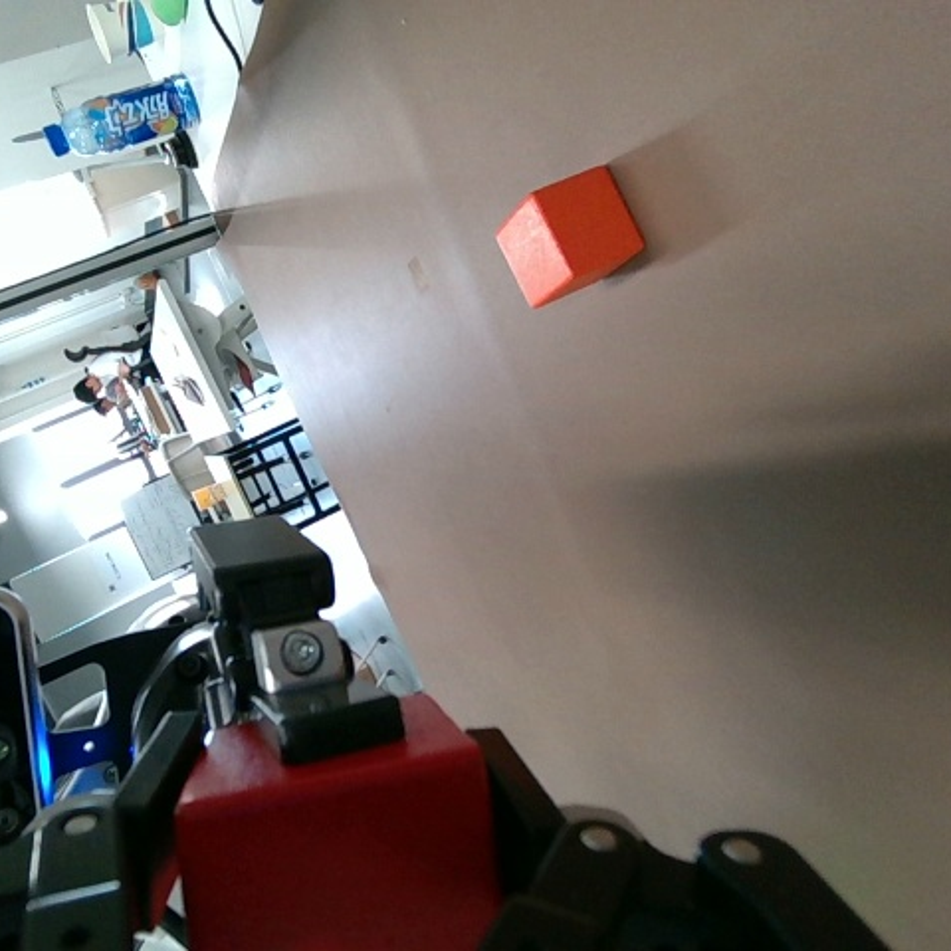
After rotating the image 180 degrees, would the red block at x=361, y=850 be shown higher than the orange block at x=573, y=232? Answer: yes
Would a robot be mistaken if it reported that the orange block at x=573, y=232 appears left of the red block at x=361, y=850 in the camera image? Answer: yes
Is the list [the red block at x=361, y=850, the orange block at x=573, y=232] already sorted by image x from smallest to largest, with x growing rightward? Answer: yes
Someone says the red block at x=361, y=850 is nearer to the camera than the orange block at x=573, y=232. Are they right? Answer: yes
